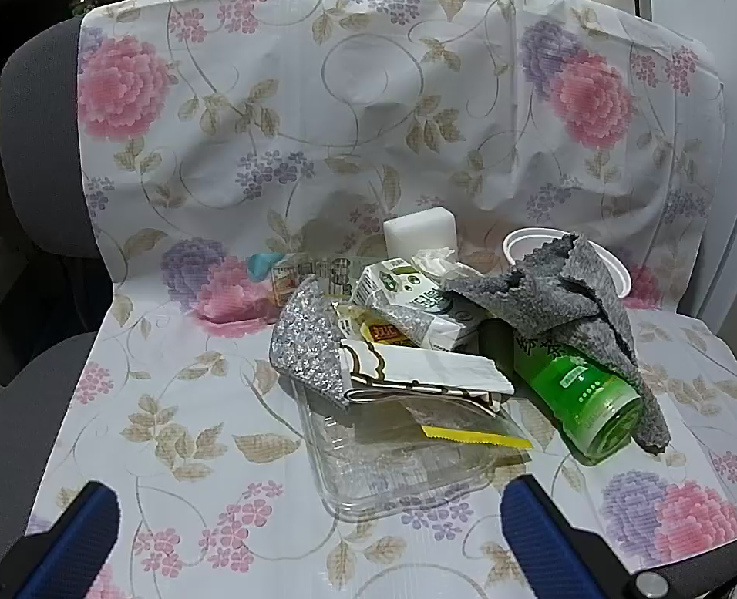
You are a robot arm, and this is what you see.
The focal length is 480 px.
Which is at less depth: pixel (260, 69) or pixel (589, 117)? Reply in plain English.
Pixel (260, 69), I think.
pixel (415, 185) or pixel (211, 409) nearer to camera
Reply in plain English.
The nearer one is pixel (211, 409).
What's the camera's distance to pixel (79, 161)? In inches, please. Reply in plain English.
About 16.2 inches.
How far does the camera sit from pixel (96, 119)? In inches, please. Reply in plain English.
Looks like 15.8 inches.
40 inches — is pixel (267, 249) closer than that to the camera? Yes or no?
yes
